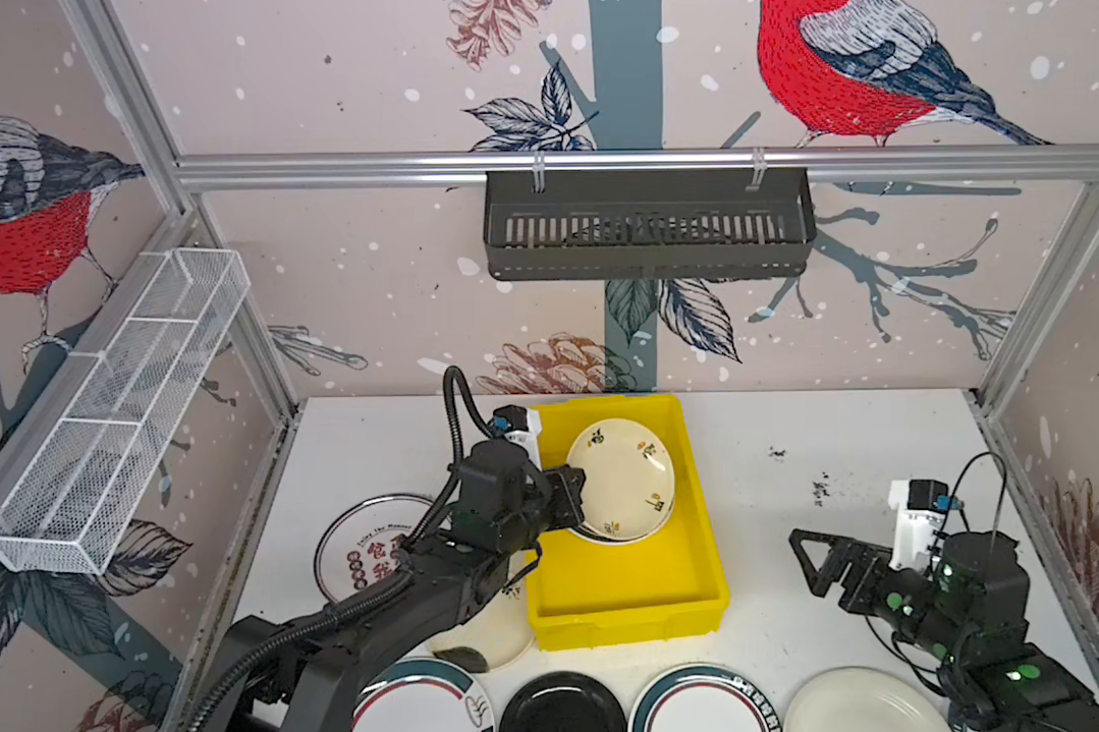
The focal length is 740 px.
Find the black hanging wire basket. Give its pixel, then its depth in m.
(572, 223), 0.976 m
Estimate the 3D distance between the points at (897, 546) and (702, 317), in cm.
58.3
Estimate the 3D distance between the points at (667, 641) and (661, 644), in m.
0.009
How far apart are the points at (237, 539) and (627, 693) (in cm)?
65.4
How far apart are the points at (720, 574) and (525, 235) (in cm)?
50.5
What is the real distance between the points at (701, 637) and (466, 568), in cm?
41.2
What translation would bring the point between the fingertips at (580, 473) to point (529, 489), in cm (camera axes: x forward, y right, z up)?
-10.4, -5.3, -1.5
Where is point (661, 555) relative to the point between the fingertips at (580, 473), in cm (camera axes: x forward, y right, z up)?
12.3, 11.1, -11.6
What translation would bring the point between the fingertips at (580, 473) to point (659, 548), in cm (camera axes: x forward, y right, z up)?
13.7, 10.9, -10.7
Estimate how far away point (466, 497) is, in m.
0.709
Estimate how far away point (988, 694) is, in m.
0.595
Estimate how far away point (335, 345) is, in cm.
121.5
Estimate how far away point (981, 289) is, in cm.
113.0
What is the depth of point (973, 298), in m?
1.149
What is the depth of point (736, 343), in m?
1.232
